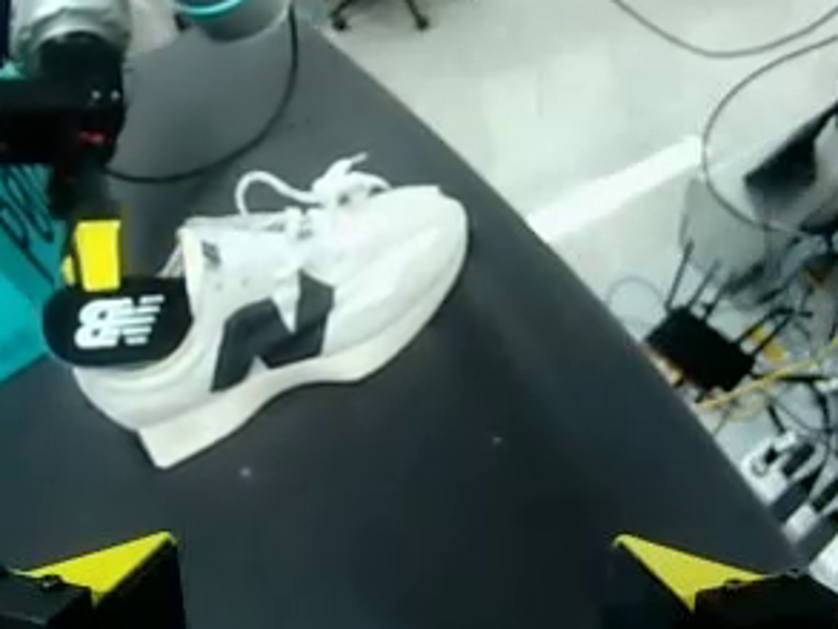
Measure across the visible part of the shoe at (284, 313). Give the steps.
Physical span ≈ 14.2 cm
Endpoints: (204, 217), (341, 382)
Span in the image = √((341 - 204)² + (382 - 217)²) = 214 px
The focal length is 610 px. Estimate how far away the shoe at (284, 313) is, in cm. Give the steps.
Distance = focal length · physical span / span in the image = 610 · 14.2 / 214 = 40.5 cm
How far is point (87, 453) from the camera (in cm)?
41.9
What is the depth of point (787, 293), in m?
1.00
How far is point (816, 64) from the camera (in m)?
1.76
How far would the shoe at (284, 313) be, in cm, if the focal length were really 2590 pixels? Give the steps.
Distance = focal length · physical span / span in the image = 2590 · 14.2 / 214 = 171.9 cm
